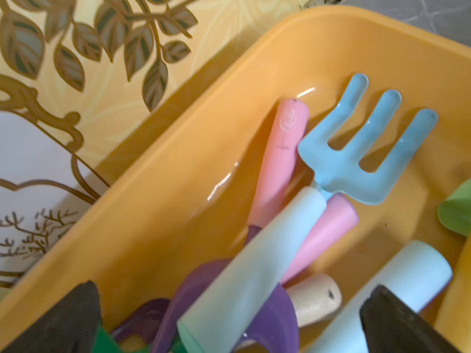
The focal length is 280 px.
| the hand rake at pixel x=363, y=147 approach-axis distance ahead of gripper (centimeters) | 12.0 |
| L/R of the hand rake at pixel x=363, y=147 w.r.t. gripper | right |
